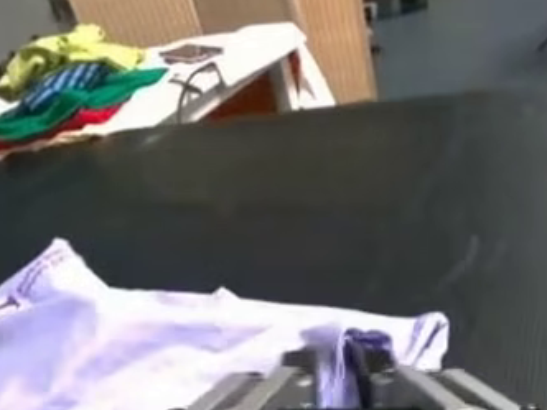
<question>Please compare pixel <534, 117> and pixel <130, 38> and say which is nearer to the camera.</question>
<answer>Pixel <534, 117>.</answer>
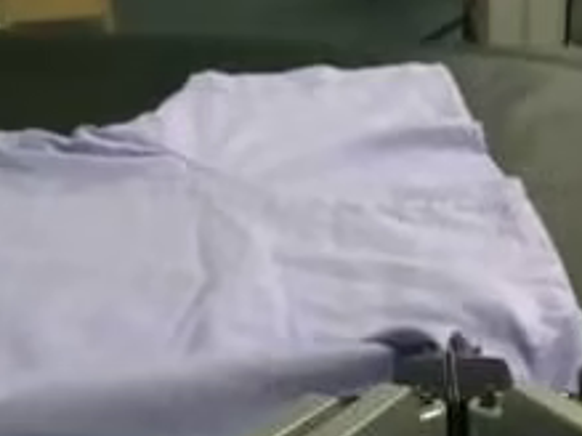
<question>Please compare pixel <89, 408> and pixel <163, 192> and say which is nearer to the camera.</question>
<answer>Pixel <89, 408>.</answer>
